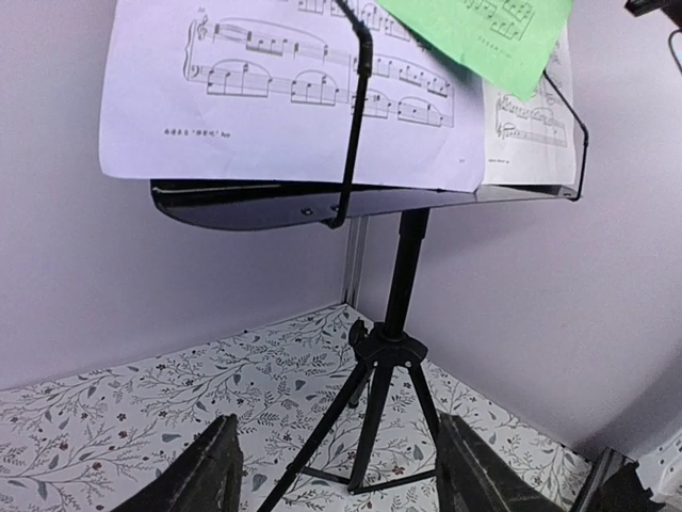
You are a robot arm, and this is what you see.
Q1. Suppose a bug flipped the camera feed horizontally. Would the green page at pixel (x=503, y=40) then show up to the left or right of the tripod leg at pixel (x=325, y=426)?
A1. left

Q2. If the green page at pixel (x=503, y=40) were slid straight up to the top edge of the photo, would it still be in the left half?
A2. no

